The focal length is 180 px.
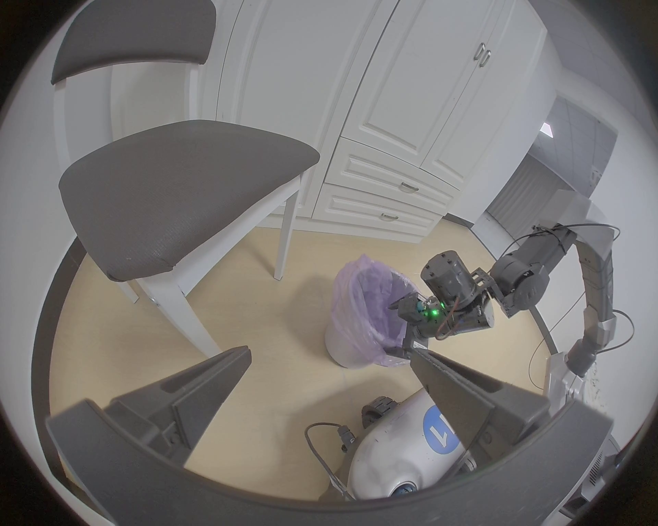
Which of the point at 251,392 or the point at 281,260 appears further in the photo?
the point at 281,260

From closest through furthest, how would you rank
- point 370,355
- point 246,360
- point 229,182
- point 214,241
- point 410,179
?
1. point 246,360
2. point 229,182
3. point 214,241
4. point 370,355
5. point 410,179

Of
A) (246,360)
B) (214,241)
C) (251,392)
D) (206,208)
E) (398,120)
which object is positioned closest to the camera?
(246,360)

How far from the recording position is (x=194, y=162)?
0.154m

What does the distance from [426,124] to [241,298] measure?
0.924m

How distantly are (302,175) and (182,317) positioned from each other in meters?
0.337

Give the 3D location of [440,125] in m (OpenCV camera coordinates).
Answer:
(0.453, -0.559, 0.529)

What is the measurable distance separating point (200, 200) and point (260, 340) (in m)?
0.444

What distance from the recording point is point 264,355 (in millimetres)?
435

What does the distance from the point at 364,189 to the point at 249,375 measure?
77.6cm

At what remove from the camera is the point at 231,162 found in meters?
0.176

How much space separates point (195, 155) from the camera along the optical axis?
16.4 cm

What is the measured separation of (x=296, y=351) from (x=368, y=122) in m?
0.771

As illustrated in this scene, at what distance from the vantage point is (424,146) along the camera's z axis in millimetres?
601

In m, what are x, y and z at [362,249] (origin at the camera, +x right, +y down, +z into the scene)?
(0.174, -0.071, 0.897)

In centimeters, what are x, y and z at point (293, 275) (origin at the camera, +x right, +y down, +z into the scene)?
(-13.0, 4.5, 64.8)

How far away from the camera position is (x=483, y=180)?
1.499 metres

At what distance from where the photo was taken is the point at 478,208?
1.839m

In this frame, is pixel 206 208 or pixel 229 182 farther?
pixel 229 182

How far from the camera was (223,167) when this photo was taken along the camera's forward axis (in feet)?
0.532

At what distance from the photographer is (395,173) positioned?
2.223 feet

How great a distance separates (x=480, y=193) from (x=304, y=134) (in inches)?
89.99

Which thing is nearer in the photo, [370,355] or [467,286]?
[467,286]
